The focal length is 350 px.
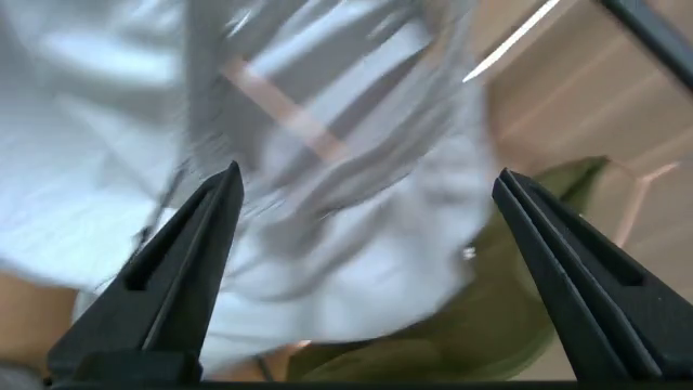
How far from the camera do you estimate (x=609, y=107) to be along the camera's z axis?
0.53 metres

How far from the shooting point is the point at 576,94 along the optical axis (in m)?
0.55

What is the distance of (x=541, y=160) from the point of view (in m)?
0.61

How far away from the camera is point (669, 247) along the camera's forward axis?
21.10 inches

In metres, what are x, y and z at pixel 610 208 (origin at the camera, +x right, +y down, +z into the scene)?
(0.432, 0.020, 0.564)

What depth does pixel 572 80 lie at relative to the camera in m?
0.55

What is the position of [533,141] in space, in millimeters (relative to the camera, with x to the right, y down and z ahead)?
(332, -96, 614)

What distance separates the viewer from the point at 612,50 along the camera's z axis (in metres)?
0.50

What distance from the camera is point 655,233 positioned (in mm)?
540

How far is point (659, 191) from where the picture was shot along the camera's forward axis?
1.687 feet

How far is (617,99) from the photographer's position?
517 mm

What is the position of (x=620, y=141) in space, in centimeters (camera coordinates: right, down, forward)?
(41.7, -8.3, 52.3)
